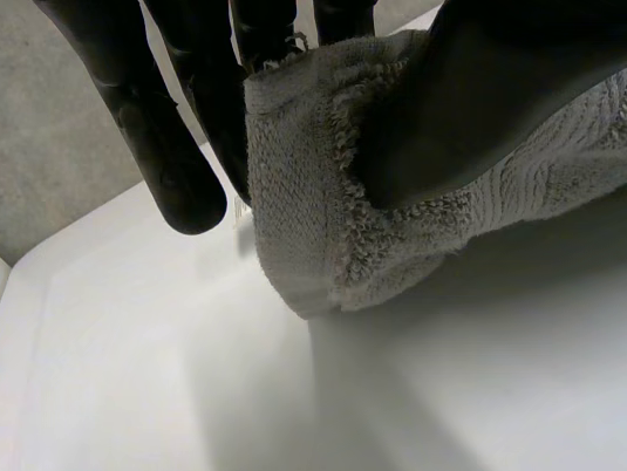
Estimate the real-world distance between the surface at (606, 470) and the surface at (199, 455). I need it in centimeters. A rough figure will do.
roughly 18 centimetres

Could you check which is nearer to the camera, the surface at (606, 470) or the surface at (83, 346)?
the surface at (606, 470)

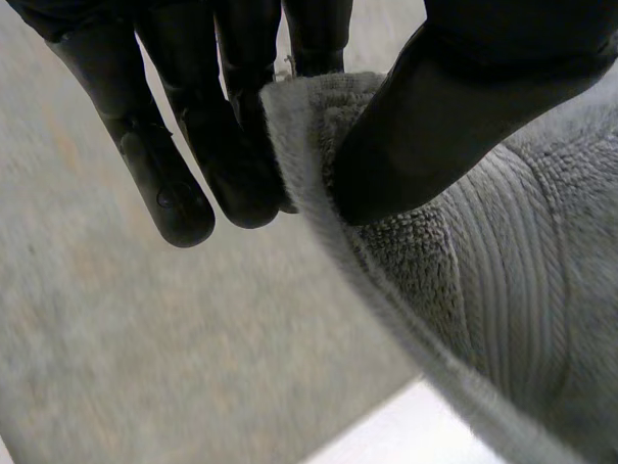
Estimate the real-world distance between the surface at (82, 368) and the surface at (52, 387). I need it in centimeters. A rough figure will do.
roughly 4 centimetres

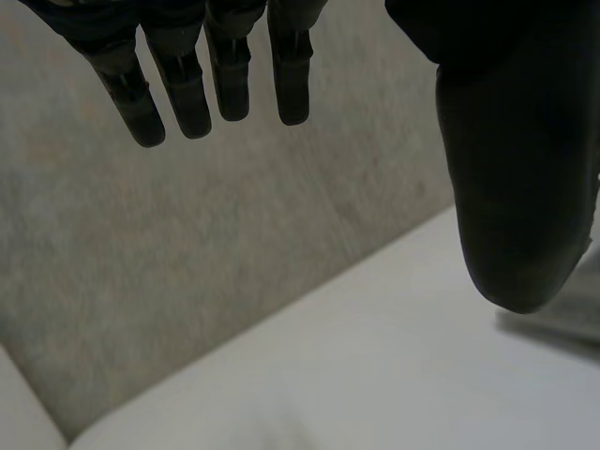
Estimate the real-world distance between the surface at (398, 82) and the surface at (14, 268). I need it in centimeters. A rough figure will do.
roughly 76 centimetres

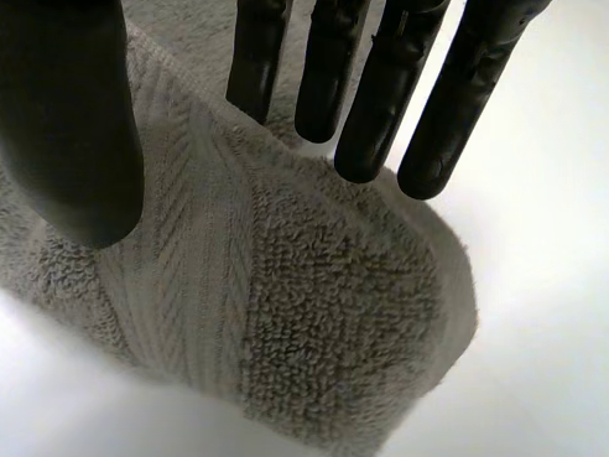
Estimate the real-world distance between the surface at (110, 440) and the surface at (545, 98). I need it in centimeters. A rough figure will do.
roughly 36 centimetres

